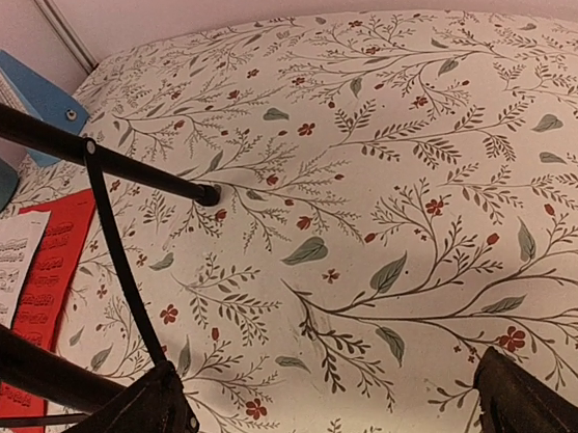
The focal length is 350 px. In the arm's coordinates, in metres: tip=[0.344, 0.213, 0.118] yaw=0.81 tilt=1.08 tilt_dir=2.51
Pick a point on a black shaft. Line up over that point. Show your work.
Black shaft: at (133, 171)
Going straight down, the gripper lands at: (379, 401)
Offset right in the image ≈ -0.132 m
Offset up in the image ≈ 0.124 m
Image right, in the arm's axes = (cos(yaw), sin(yaw)) = (cos(0.81), sin(0.81)) = (0.689, 0.724)
Image up, in the arm's axes = (-sin(yaw), cos(yaw)) = (-0.724, 0.689)
Move = offset right * image right + offset up * image up = -0.132 * (0.689, 0.724) + 0.124 * (-0.724, 0.689) = (-0.181, -0.010) m
Target = tip + move = (0.344, 0.213) + (-0.181, -0.010) = (0.163, 0.203) m
Distance to move = sqrt((-0.181)^2 + (-0.010)^2) = 0.181 m
Already lined up (within 0.02 m)? 0.181 >= 0.02, so no
